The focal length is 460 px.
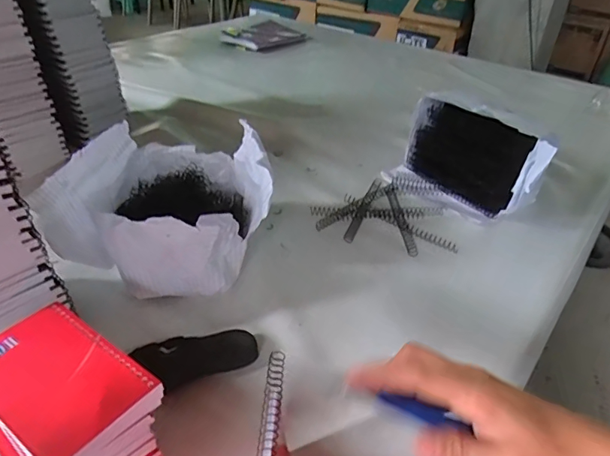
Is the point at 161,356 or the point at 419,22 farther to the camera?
the point at 419,22

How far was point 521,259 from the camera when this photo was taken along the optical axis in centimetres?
56.5

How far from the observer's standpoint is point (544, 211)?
0.629m

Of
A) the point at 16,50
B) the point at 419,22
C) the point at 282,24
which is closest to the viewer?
the point at 16,50

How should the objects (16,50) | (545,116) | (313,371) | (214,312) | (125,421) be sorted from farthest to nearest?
(545,116) → (16,50) → (214,312) → (313,371) → (125,421)

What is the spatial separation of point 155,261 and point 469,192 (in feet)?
1.408

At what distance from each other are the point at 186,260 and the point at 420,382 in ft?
0.891

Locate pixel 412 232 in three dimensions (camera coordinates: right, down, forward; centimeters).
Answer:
(13.8, 0.6, 58.6)

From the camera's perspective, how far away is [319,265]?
54.4 cm

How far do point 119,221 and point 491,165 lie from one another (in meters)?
0.464

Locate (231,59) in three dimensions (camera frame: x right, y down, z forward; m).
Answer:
(-0.200, -0.462, 1.250)

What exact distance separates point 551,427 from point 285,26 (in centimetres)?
129.6

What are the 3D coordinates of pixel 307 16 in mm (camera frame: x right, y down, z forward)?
(12, -929, 1999)

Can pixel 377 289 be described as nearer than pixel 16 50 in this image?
Yes

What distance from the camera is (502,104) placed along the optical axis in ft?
3.417

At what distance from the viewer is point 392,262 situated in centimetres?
55.3

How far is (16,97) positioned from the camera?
0.646 meters

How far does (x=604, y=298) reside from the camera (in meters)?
1.578

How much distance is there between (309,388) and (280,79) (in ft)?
3.299

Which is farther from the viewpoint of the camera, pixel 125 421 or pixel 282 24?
pixel 282 24

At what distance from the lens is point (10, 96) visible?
641mm

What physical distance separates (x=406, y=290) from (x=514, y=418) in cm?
26.5

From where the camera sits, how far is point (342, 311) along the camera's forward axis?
49.0 centimetres
